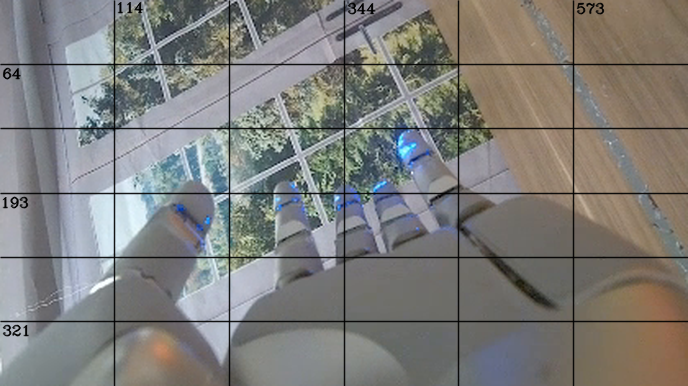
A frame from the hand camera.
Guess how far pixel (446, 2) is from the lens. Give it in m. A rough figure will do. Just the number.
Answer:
0.50
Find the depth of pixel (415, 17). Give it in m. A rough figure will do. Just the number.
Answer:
0.60
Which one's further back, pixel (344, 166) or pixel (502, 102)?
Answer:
pixel (344, 166)
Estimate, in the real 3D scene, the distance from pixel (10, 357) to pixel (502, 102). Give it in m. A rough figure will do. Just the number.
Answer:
0.84
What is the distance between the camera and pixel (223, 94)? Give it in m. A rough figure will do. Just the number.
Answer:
0.66
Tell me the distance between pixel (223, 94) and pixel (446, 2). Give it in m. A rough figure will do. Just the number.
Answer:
0.41
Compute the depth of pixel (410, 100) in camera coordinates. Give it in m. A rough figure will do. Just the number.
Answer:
0.58
